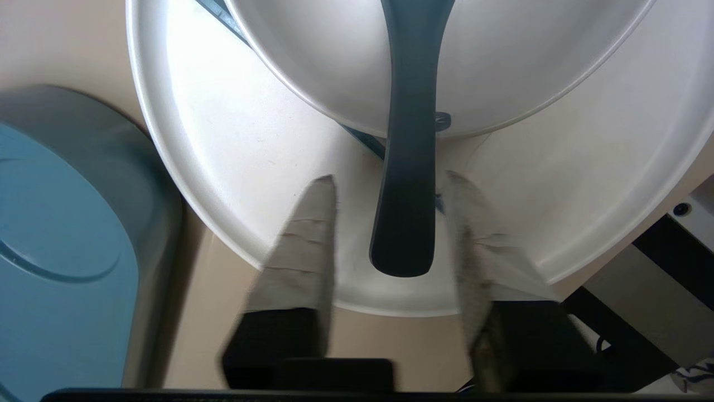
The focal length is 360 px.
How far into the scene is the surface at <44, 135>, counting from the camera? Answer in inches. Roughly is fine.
6in
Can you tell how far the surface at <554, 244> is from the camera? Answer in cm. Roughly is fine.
20cm
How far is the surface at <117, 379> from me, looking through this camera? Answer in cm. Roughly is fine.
23cm
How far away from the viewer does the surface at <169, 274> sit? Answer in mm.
221mm
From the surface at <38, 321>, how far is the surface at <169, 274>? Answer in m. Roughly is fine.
0.08m
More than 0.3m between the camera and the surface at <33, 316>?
no
